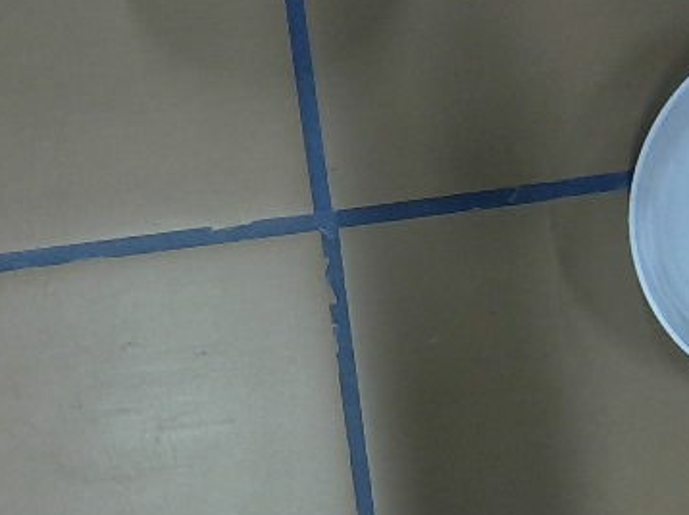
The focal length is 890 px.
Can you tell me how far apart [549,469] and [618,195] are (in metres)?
0.16

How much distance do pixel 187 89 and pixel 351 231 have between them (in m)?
0.12

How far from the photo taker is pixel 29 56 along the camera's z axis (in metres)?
0.48

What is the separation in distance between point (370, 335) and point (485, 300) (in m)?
0.07

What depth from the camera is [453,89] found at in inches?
19.15

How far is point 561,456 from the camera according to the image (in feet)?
1.66

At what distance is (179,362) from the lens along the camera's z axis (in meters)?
0.50

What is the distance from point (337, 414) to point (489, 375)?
0.290 ft

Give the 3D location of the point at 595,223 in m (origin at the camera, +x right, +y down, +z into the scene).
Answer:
(0.138, -0.018, 0.494)

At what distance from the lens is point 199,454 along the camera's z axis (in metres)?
0.50

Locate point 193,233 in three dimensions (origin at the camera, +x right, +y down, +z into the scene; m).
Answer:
(-0.083, -0.013, 0.492)

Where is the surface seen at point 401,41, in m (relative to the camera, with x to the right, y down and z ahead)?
(0.030, -0.116, 0.484)

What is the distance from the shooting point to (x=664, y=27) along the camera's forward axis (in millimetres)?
485

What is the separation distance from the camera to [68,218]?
19.31 inches

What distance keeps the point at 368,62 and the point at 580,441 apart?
9.55 inches

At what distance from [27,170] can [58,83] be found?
0.05 m

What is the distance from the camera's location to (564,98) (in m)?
0.49

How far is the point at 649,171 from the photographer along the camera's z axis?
0.47 meters
